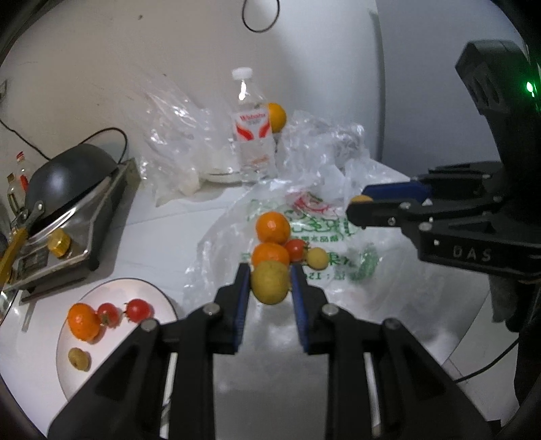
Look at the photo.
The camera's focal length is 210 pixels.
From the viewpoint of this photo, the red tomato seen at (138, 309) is 16.3 centimetres away.
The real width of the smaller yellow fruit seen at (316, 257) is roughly 2.6 centimetres.
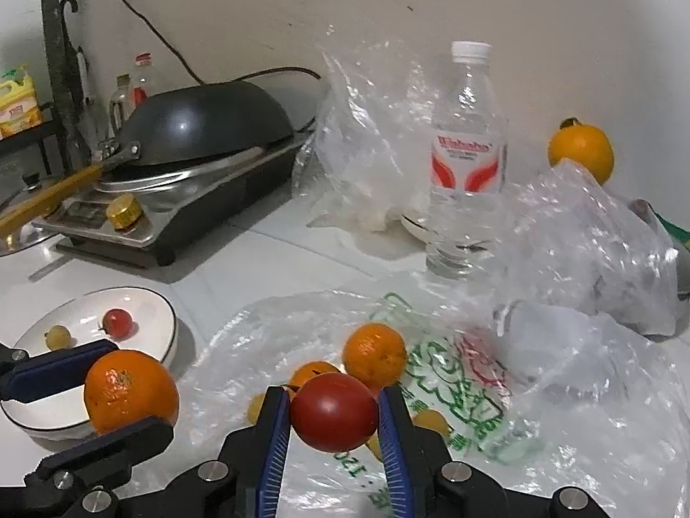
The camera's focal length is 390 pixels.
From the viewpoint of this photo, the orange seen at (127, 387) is 13.3 centimetres away.
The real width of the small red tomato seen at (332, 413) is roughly 2.6 centimetres.
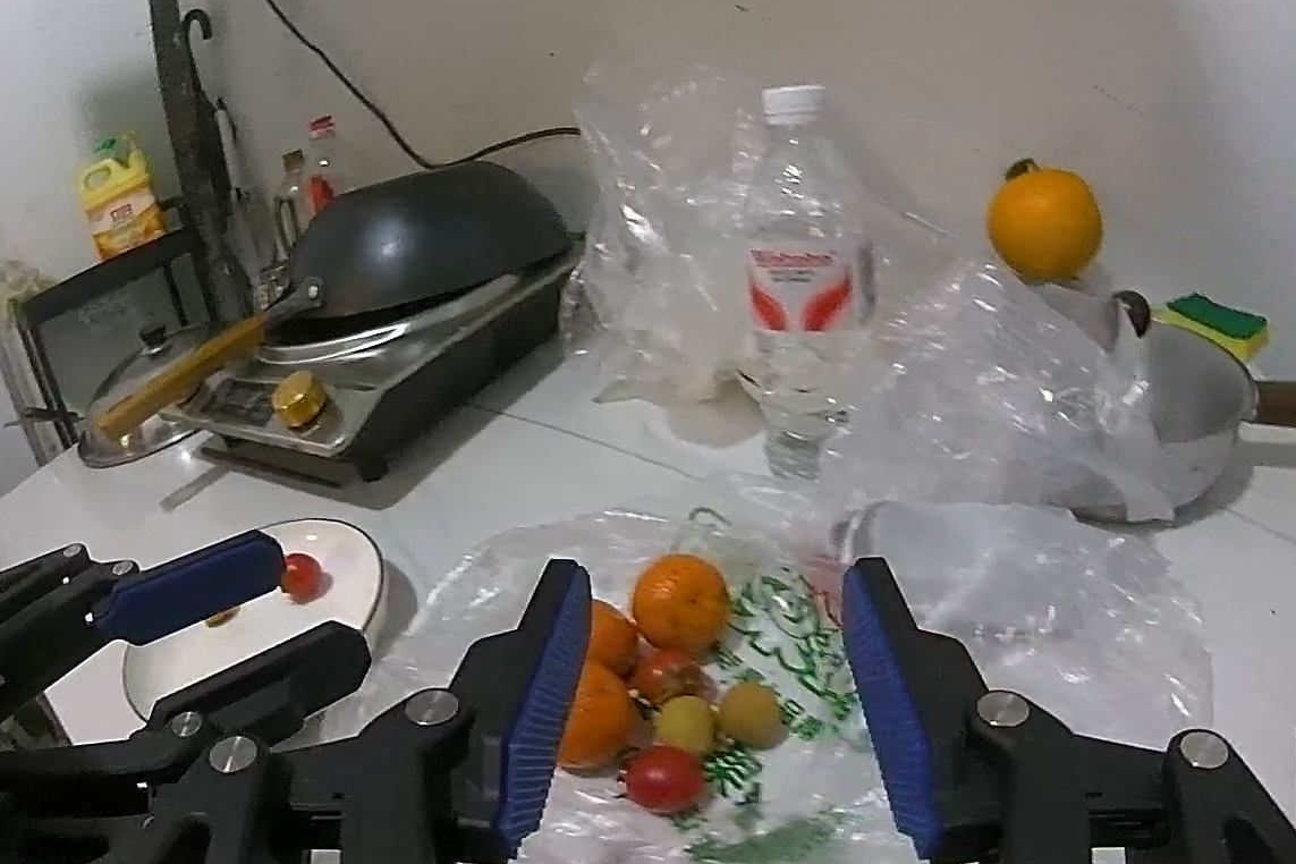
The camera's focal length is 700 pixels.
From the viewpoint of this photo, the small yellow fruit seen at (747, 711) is 24.7 centimetres away.
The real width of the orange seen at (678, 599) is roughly 4.2 centimetres.
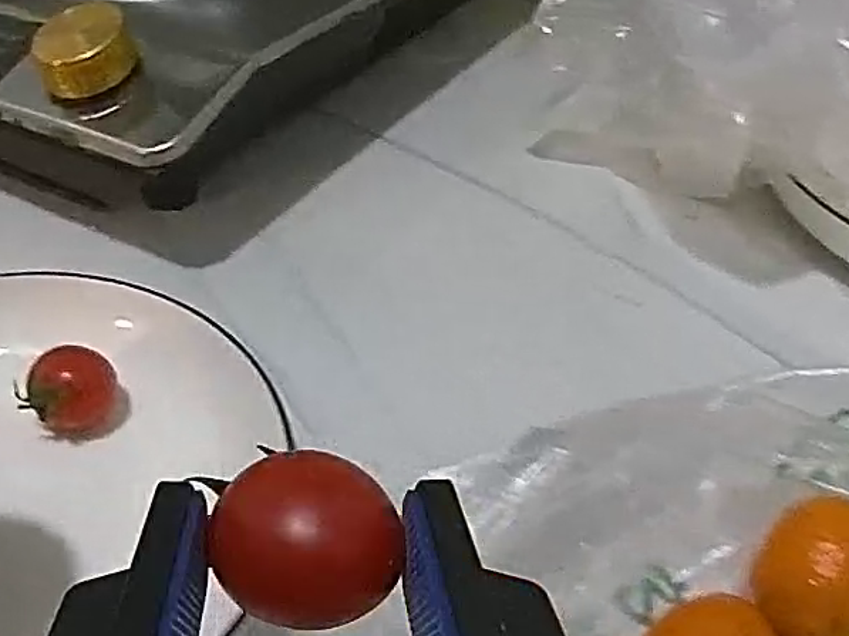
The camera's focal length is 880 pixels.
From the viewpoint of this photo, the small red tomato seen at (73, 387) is 25.7 centimetres away.
